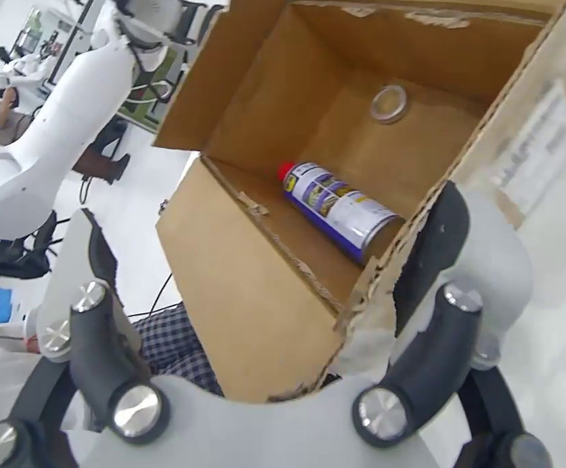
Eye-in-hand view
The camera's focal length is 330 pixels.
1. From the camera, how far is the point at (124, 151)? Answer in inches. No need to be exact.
about 114 inches
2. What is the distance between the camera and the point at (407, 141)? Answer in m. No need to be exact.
about 0.39 meters
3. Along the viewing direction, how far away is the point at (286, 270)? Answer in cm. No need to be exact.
about 27 centimeters
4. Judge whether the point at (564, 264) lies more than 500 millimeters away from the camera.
no
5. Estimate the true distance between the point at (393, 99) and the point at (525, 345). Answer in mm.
about 304 millimeters
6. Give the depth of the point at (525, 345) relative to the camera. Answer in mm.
about 288 millimeters
